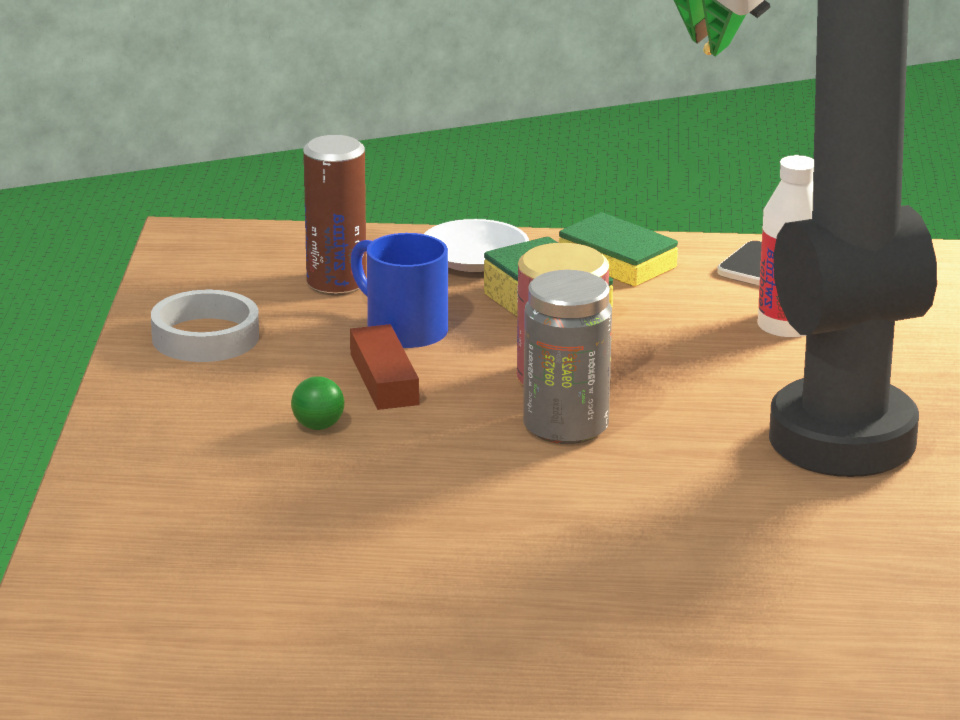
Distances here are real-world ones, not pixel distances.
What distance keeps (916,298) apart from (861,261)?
2.31 inches

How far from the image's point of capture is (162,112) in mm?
4972

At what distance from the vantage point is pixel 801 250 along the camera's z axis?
2.21m

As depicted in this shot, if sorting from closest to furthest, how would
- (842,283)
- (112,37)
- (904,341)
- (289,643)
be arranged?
(289,643) → (842,283) → (904,341) → (112,37)

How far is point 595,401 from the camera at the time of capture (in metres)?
2.29

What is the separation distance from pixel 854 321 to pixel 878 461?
11.7 centimetres

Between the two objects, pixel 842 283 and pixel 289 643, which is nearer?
pixel 289 643

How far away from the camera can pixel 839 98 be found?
2.16 meters

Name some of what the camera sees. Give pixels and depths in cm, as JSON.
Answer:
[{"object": "mug", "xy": [405, 285], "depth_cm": 243.4}, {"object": "can", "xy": [333, 211], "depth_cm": 251.2}]

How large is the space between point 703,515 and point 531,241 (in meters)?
0.43

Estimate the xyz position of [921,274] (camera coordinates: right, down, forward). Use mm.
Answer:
(337, -65, 2214)

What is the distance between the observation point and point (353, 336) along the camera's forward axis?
2427mm

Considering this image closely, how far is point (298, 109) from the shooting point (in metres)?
5.06

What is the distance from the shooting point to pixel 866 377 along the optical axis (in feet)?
7.38

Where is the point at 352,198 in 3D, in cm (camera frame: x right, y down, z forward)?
(-11.0, -14.0, 251.2)

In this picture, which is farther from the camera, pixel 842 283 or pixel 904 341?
pixel 904 341

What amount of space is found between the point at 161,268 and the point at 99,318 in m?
1.91

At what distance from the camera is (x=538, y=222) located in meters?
4.82
